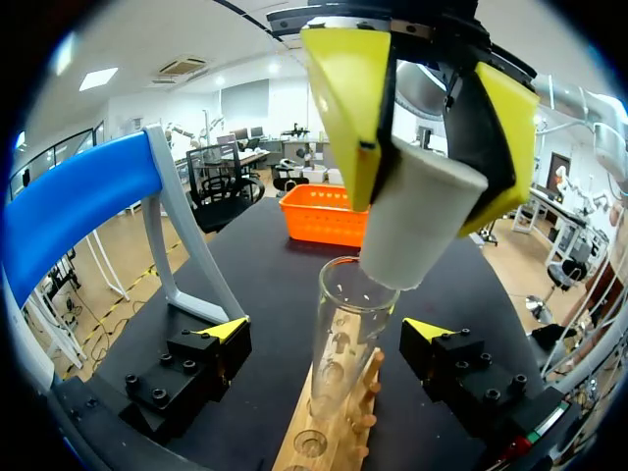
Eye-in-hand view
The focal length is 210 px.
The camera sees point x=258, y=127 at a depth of 472.6 cm.
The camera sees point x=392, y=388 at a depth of 19.2 cm.
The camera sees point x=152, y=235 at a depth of 20.3 cm.
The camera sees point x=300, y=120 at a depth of 453.0 cm.
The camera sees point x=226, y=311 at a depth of 23.7 cm.
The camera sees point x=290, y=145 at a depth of 352.4 cm.
